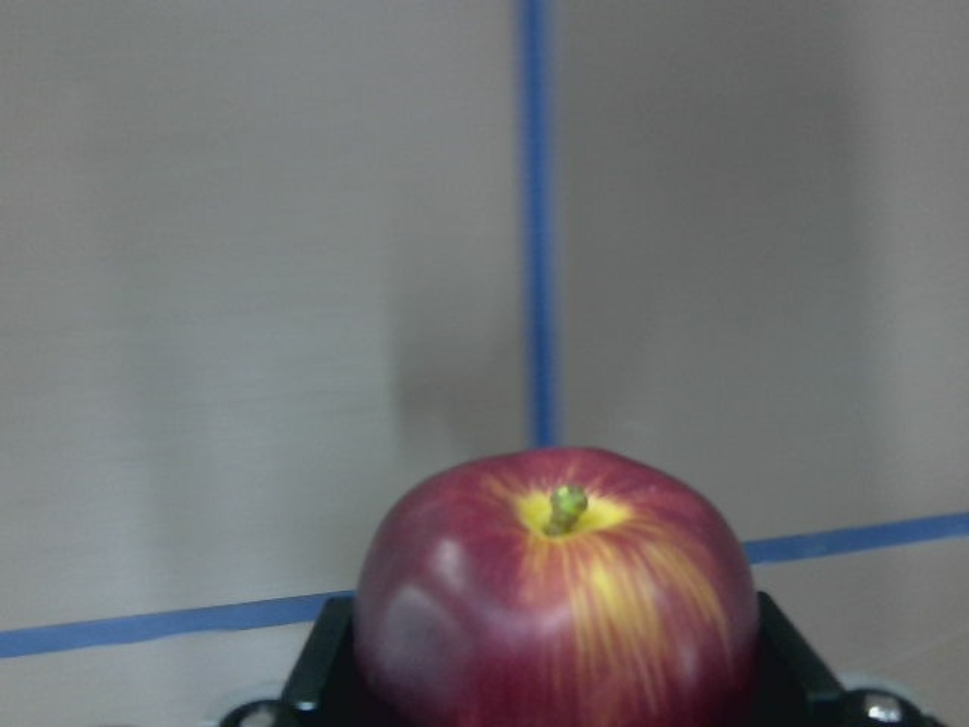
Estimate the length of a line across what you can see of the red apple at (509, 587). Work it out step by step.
Physical size: about 8.2 cm
Endpoints: (358, 587), (753, 587)
Size in the image = 753 - 358 = 395 px
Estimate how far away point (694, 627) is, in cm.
12.8
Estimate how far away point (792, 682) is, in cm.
11.8
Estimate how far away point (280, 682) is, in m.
0.268
